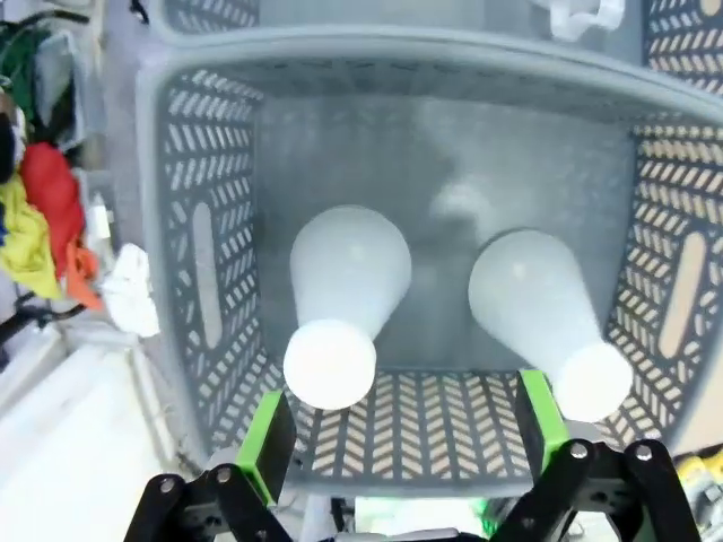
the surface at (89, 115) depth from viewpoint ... 1042 millimeters
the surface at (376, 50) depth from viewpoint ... 137 millimeters
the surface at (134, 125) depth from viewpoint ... 1119 millimeters
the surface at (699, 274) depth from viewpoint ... 192 millimeters
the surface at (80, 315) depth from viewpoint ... 1327 millimeters
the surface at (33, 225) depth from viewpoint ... 956 millimeters
